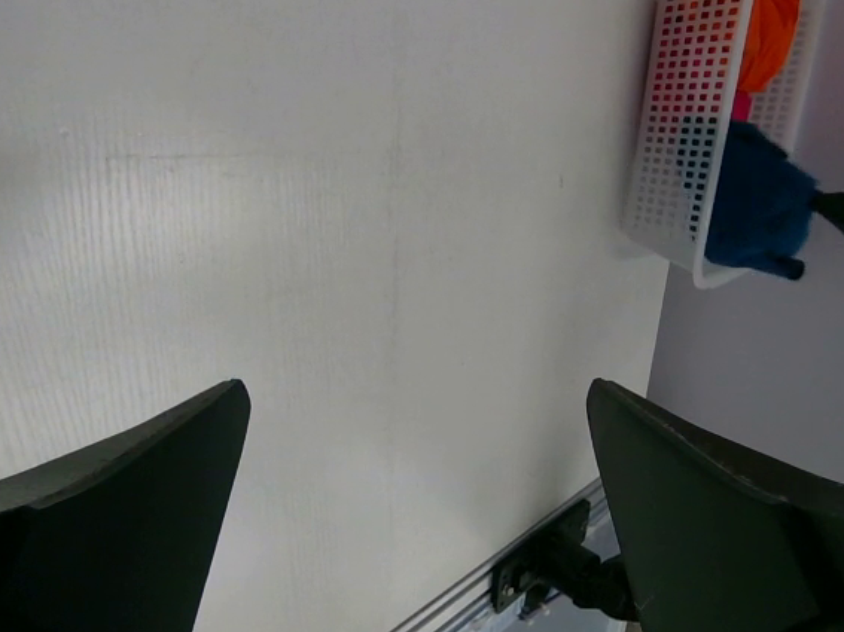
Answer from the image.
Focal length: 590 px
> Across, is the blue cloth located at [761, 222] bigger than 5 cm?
Yes
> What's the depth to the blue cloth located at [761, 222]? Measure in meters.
About 0.576 m
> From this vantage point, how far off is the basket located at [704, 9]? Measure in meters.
About 0.554 m
